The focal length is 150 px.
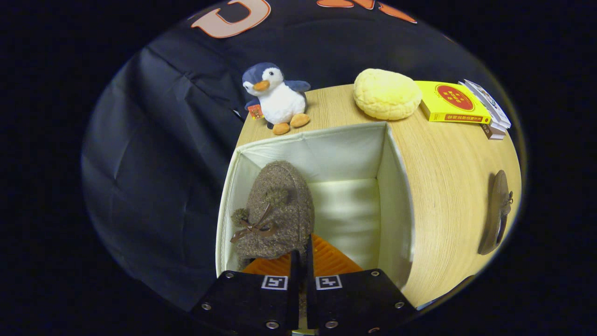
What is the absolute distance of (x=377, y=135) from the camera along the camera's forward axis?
0.471ft

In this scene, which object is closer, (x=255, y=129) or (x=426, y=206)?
(x=426, y=206)

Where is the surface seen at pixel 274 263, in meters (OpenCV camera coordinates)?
(-0.020, 0.072, 0.089)

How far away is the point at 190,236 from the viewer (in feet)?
1.623

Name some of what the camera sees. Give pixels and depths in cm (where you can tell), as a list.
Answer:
- yellow book (451, 102)
- thin brown bow (267, 232): 11.6 cm

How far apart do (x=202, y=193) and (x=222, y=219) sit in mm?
624

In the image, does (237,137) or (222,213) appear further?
(237,137)

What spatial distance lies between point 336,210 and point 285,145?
0.157 m

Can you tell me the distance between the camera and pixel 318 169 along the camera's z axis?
0.232 metres

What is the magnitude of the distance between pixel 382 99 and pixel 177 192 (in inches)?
31.65

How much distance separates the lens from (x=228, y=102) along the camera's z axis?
2.104 ft

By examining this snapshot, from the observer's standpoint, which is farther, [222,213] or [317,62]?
[317,62]

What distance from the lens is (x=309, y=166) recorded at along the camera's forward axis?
22.4 cm

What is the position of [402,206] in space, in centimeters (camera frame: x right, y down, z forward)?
(9.0, 3.3, 11.6)

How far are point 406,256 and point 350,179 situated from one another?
0.616 ft

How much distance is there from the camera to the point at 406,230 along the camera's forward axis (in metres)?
0.099

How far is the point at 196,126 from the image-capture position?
1.887 ft

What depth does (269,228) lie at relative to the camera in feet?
0.389
